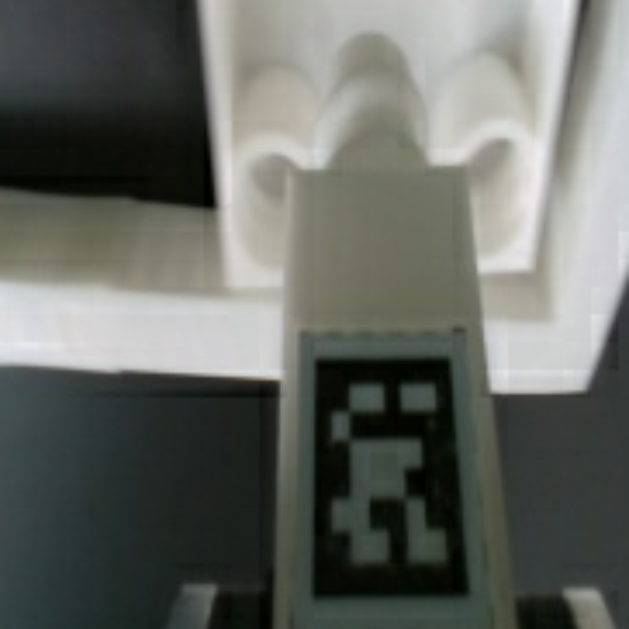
What is the true 3D distance from point 575,274 to point 188,264?
A: 3.2 inches
B: 8.7 inches
C: 1.9 inches
D: 5.3 inches
D
What is the true 3D distance from point 74,585 to point 88,530?
A: 1.2 inches
B: 0.7 inches
A
What is the true 3D distance from point 53,426 to point 499,115?
A: 2.2 inches
B: 8.0 inches
C: 3.4 inches
D: 5.2 inches
B
In terms of distance to the camera, which is greater: point 499,115 or point 53,426?
A: point 499,115
B: point 53,426
B
Check whether the distance from the camera to point 88,530 is below 5 inches.
A: No
B: Yes
A
closer to camera: point 74,585 or point 188,264?
A: point 74,585
B: point 188,264
B
Compute the depth of point 181,29 in camera coordinates.
A: 7.3 inches
B: 12.2 inches
A
